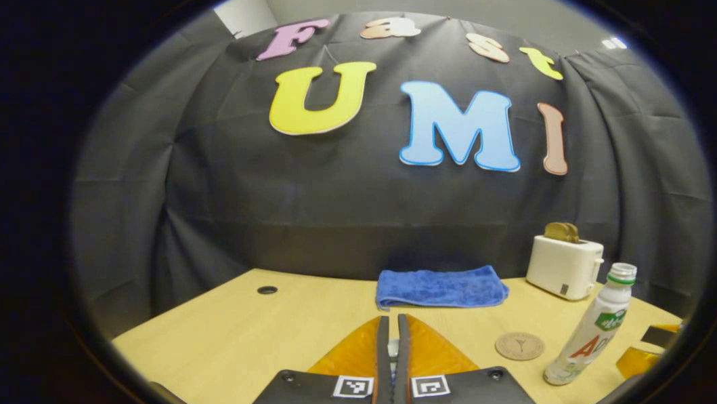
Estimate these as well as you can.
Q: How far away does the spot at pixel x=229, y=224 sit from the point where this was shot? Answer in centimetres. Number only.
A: 64.0
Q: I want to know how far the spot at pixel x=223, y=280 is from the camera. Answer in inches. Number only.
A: 25.5
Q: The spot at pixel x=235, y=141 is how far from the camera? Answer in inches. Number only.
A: 24.9
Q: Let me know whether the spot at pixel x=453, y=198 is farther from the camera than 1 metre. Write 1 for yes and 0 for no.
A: 0
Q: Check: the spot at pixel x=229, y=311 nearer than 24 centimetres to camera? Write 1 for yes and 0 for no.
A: 0
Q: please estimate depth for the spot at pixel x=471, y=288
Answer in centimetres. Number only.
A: 45.2
